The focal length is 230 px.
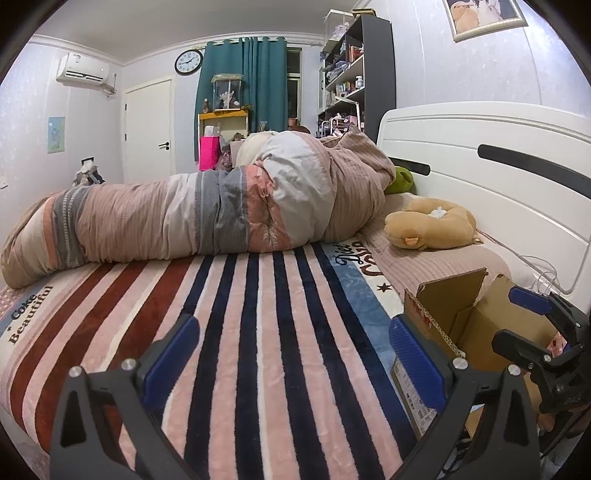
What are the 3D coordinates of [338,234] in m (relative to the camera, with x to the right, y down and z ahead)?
(0.142, -0.051, 0.728)

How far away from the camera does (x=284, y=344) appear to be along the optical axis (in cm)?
37.0

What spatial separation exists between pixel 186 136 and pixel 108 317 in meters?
2.930

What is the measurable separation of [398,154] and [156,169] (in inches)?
119.45

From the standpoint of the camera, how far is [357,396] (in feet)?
0.886

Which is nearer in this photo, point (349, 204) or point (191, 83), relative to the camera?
point (349, 204)

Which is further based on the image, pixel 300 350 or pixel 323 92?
pixel 323 92

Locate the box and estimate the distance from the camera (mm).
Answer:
(458, 314), 264 mm

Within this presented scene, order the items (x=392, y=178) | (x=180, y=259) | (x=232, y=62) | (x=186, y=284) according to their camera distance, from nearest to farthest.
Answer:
1. (x=186, y=284)
2. (x=180, y=259)
3. (x=392, y=178)
4. (x=232, y=62)

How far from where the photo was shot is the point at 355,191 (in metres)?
0.635

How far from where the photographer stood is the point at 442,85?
780 mm

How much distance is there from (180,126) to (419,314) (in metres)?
3.292

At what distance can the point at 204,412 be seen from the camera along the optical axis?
234mm

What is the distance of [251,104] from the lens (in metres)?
2.389

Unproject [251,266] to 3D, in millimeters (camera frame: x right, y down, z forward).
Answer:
(-121, 45, 625)

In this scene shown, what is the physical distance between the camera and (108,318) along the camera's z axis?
0.360 metres

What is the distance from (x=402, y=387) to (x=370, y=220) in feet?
1.892

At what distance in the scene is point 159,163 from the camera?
2.612m

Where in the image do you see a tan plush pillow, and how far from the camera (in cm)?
[432,225], 50.8 cm

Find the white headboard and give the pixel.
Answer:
(498, 173)

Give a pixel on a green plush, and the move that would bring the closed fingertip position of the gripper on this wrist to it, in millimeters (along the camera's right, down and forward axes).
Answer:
(402, 181), offset (456, -325, 720)

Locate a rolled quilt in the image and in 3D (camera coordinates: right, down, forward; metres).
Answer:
(207, 214), at (-0.238, -0.097, 0.582)
